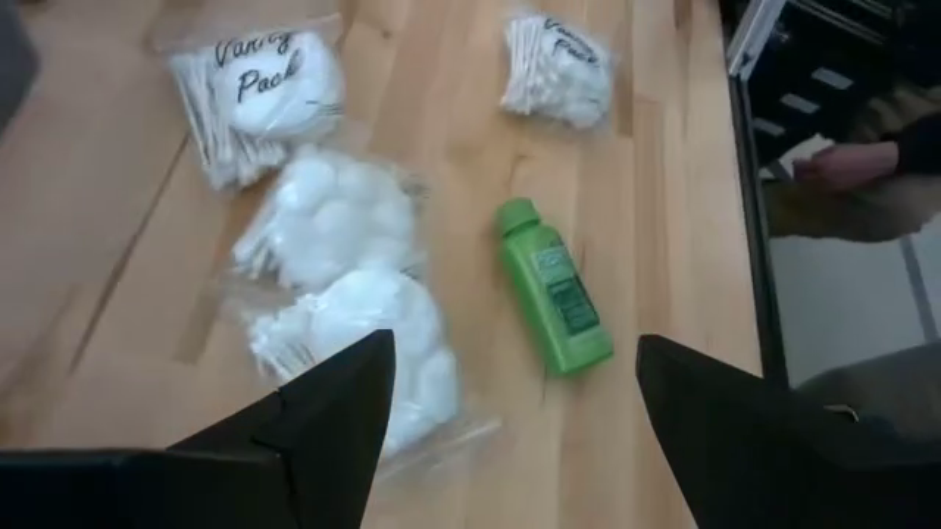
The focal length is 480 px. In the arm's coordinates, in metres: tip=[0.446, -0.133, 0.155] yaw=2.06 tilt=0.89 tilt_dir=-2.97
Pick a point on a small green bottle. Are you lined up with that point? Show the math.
Small green bottle: pixel (574, 340)
Where the gripper would land, going straight down: (402, 430)
Error right in the picture ~ 0.082 m
Error up in the picture ~ 0.045 m
Picture right, in the arm's axes = (cos(yaw), sin(yaw)) = (cos(2.06), sin(2.06)) = (-0.470, 0.883)
Picture up, in the arm's axes = (-sin(yaw), cos(yaw)) = (-0.883, -0.470)
Move = error right * picture right + error up * picture up = 0.082 * (-0.470, 0.883) + 0.045 * (-0.883, -0.470) = (-0.078, 0.051) m
Goal = tip + move = (0.446, -0.133) + (-0.078, 0.051) = (0.368, -0.082) m
Distance to move = sqrt((-0.078)**2 + 0.051**2) = 0.093 m
Lined up (within 0.02 m)? 0.093 >= 0.02, so no
